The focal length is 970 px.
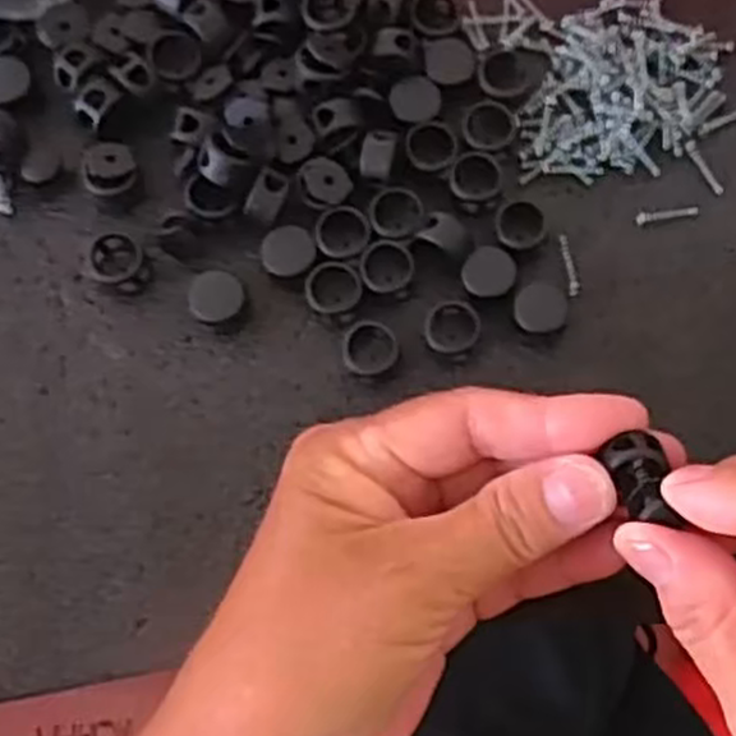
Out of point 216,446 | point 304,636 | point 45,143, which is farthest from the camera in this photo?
point 45,143

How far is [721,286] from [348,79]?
132 millimetres

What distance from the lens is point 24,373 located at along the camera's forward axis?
12.21 inches

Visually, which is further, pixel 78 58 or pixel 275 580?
pixel 78 58

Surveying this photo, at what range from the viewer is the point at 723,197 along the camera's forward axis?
311mm

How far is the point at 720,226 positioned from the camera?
12.13 inches

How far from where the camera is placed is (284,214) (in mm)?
312

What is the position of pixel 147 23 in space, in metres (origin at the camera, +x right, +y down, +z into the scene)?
(-0.068, -0.107, 0.343)

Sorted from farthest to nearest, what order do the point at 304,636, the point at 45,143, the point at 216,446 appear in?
the point at 45,143, the point at 216,446, the point at 304,636

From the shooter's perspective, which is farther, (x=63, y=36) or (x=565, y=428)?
(x=63, y=36)

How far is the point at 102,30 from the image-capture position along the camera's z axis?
13.40 inches

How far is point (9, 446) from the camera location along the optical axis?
0.301 meters

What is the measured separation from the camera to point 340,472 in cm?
23.8

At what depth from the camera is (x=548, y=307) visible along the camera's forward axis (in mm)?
297

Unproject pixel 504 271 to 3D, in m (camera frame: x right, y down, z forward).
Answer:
(0.042, -0.029, 0.302)

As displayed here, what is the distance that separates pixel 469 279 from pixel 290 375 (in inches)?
2.44

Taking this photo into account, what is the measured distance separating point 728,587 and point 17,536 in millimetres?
201

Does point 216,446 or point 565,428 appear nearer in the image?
point 565,428

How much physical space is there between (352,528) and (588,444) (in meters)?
0.060

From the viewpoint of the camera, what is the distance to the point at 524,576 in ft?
0.847

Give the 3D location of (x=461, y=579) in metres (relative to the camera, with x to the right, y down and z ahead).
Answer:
(0.022, 0.050, 0.222)

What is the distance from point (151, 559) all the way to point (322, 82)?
152 millimetres

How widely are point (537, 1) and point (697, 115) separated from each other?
0.067 metres
